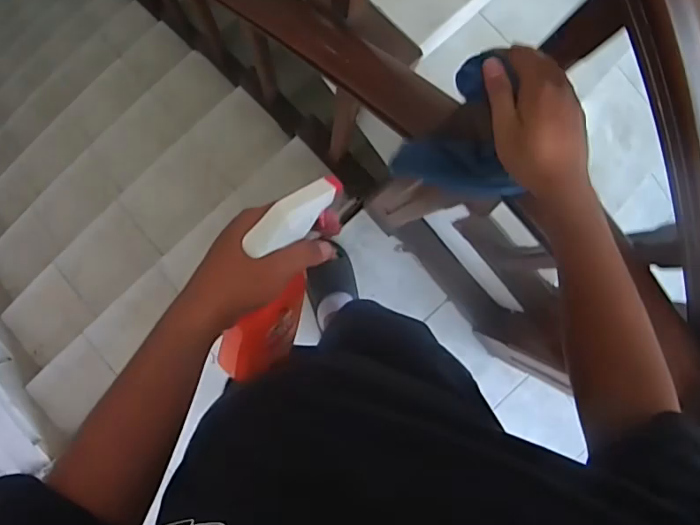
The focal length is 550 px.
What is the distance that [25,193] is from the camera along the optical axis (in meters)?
1.90

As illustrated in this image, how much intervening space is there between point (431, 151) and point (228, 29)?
1368mm

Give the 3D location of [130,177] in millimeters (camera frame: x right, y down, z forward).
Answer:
(-792, -311, 1849)

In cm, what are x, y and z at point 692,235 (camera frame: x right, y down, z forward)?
(36.7, -2.4, 49.4)

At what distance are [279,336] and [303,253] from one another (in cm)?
11.5

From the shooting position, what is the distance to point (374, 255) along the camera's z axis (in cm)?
142.1

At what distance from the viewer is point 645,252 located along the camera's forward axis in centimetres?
60.5

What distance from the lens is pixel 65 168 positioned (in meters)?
1.88

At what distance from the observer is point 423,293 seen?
1447mm

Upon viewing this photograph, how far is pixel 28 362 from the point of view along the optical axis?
5.377ft

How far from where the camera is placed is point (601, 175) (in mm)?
1255

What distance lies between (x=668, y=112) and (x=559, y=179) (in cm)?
12.8

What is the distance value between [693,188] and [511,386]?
1.06 meters

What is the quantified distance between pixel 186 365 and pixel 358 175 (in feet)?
3.99

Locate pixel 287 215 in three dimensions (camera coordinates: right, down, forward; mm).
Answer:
(-49, -37, 427)

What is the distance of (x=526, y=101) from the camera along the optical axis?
42.8 centimetres

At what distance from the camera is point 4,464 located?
1.26m
